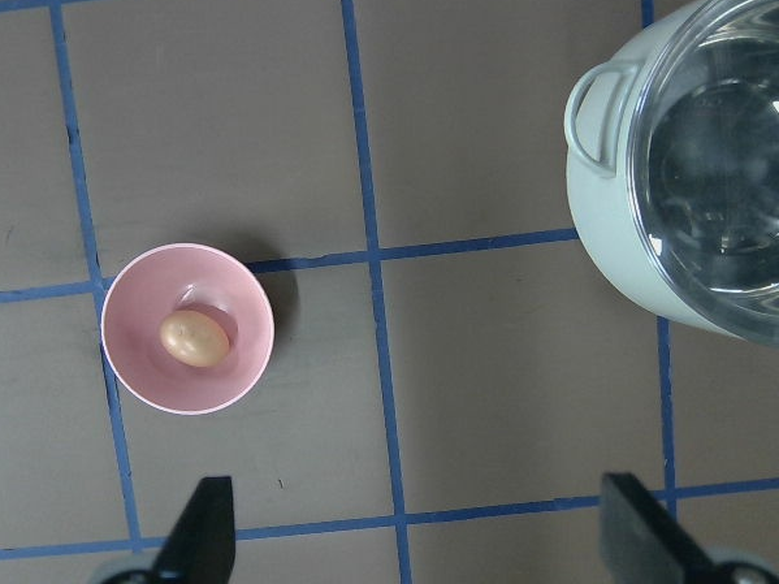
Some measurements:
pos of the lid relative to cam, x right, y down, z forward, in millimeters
(256, -113, 455)
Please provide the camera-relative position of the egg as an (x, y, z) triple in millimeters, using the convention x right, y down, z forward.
(-142, 54, 489)
